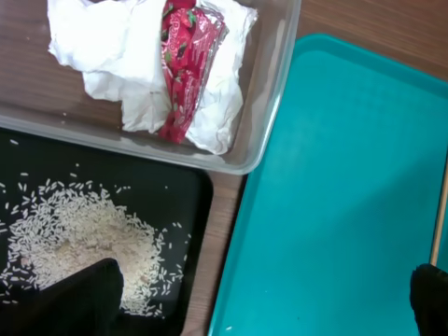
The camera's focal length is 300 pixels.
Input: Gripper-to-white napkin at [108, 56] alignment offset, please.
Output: Roughly 15.2cm left and 4.2cm up.
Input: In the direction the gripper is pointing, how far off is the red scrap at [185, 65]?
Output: Looks like 22.8cm.
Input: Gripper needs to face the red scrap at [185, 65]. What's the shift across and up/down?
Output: Translate 7.7cm left and 3.5cm up.
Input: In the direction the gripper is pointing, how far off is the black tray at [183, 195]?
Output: The black tray at [183, 195]: 21.2cm.
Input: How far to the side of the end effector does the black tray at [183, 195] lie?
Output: Just about 9.1cm left.
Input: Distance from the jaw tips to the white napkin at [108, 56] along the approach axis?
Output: Close to 23.5cm.
